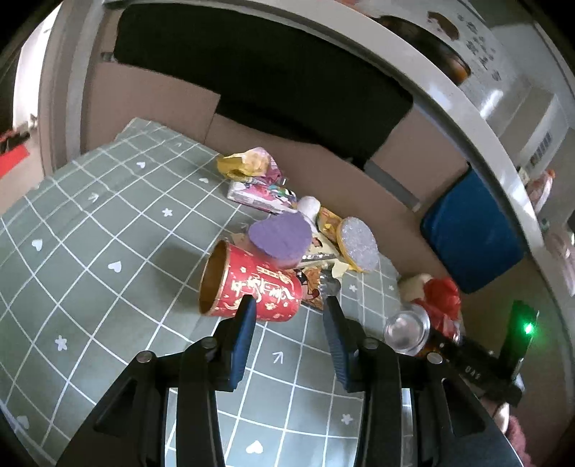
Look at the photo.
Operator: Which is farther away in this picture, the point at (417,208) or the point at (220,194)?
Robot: the point at (417,208)
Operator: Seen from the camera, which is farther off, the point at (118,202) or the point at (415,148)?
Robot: the point at (415,148)
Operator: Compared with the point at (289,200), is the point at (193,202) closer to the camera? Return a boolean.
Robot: true
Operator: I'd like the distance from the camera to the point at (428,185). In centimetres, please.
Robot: approx. 34.9 cm
